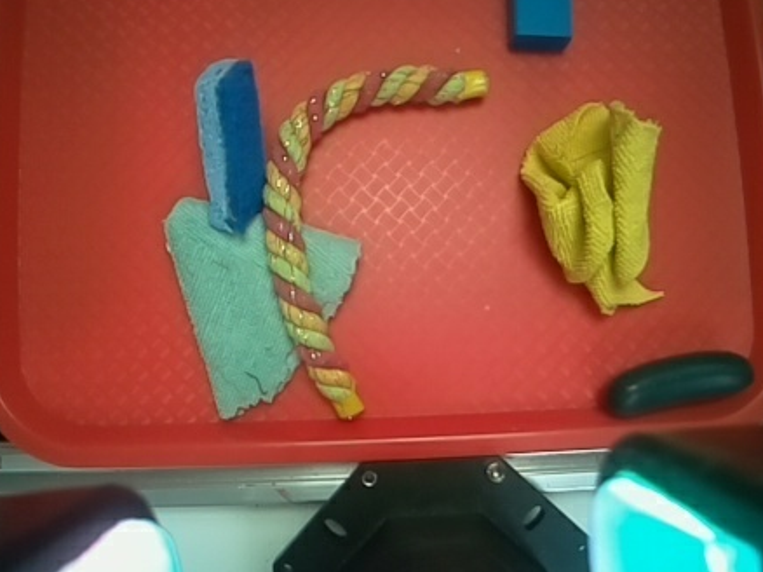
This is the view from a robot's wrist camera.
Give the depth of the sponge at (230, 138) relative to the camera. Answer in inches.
about 9.9 in
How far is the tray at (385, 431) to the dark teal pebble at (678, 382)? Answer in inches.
about 5.6 in
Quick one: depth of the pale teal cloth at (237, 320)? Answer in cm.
about 27.5 cm
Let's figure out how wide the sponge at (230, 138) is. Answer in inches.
about 1.1 in
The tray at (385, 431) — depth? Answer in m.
about 0.272 m
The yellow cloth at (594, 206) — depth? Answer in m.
about 0.243 m
